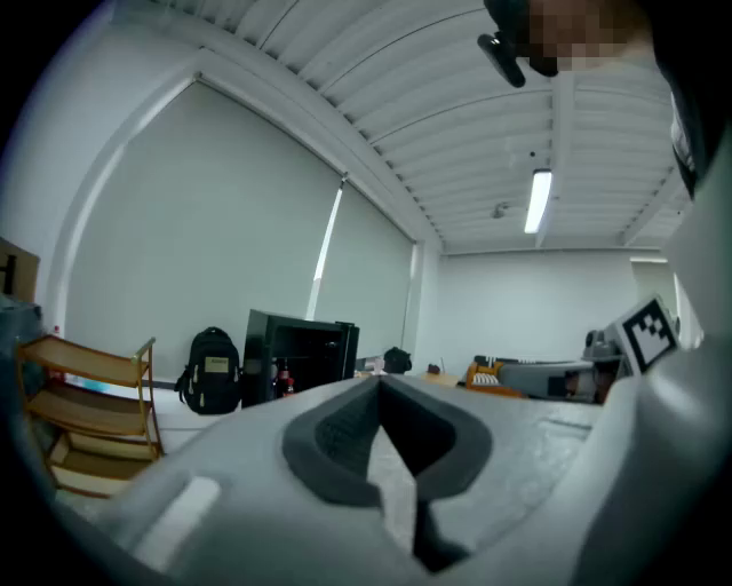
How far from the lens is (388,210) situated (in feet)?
7.55

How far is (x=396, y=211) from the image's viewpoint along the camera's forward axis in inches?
92.39

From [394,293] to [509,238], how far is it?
8.664ft

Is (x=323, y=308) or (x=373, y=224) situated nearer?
(x=323, y=308)

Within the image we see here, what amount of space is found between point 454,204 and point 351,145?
5.655 ft

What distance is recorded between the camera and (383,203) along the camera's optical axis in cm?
218.8

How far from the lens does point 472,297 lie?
324.9cm

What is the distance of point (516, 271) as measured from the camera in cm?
283.1

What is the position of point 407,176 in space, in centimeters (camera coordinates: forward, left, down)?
(200.1, -44.7, -146.5)

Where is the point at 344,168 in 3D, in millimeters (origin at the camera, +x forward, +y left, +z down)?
(1647, 311, -1311)

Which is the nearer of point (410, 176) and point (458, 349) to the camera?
point (410, 176)

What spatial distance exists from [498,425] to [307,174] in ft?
6.10

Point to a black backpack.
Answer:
[212, 369]

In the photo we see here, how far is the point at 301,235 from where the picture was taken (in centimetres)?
138.2

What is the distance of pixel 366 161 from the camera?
1.65 metres

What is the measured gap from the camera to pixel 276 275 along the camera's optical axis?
1219mm

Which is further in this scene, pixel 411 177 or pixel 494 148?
pixel 411 177

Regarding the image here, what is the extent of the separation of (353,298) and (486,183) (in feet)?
7.31
